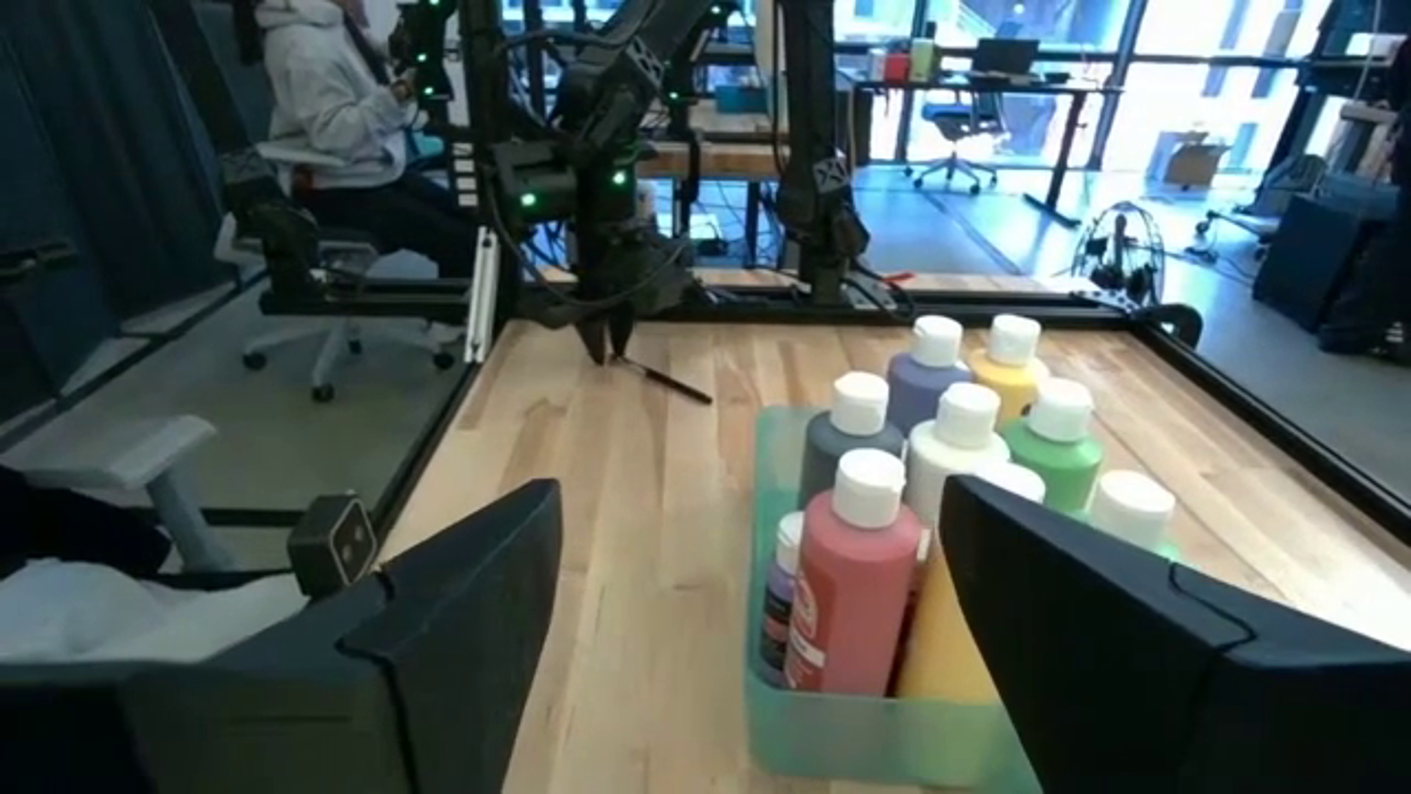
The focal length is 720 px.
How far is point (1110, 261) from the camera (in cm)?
250.8
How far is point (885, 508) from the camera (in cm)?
28.8
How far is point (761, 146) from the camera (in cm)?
177.9
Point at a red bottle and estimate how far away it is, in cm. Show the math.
Position in the image: (865, 530)
Edges: (800, 565), (909, 580)
Size in the image = √((909 - 800)² + (580 - 565)²) = 110 px
Real size ≈ 4.5 cm
Depth = focal length · real size / size in the image = 720 · 4.5 / 110 = 29.5 cm
